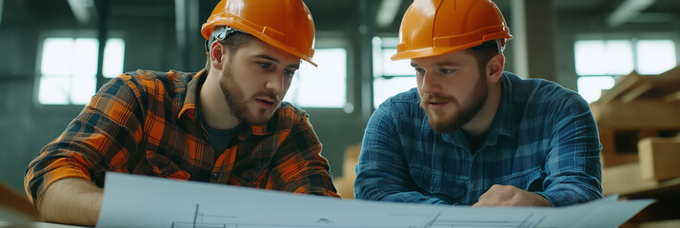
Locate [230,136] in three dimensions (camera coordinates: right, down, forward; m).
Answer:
(-0.39, 0.08, 1.89)

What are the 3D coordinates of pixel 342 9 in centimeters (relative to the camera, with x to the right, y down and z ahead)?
(5, -212, 1070)

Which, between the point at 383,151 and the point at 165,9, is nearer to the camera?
the point at 383,151

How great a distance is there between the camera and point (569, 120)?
1634 mm

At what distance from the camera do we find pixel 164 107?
5.83ft

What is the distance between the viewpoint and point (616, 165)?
2811 mm

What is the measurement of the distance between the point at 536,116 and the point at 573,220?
922mm

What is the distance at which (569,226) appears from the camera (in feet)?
2.91

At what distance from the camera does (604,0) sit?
1073 cm

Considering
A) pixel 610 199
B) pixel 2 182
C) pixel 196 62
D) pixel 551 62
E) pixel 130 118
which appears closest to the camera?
pixel 2 182

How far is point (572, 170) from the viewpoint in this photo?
4.96ft

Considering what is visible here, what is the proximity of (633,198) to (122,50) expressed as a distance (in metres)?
9.86

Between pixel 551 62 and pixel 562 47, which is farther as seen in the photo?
pixel 562 47

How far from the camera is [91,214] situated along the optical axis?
3.50 feet

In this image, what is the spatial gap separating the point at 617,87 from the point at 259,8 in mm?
2165

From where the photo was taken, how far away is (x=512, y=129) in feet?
5.79

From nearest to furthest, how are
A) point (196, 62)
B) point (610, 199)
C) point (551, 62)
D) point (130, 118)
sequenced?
point (610, 199) → point (130, 118) → point (551, 62) → point (196, 62)

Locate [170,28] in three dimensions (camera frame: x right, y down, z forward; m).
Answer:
(-3.38, -1.70, 10.59)

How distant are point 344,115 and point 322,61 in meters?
1.15

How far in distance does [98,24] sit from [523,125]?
773cm

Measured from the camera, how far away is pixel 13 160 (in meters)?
10.2

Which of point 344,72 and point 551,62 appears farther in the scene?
point 344,72

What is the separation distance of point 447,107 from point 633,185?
1286 mm
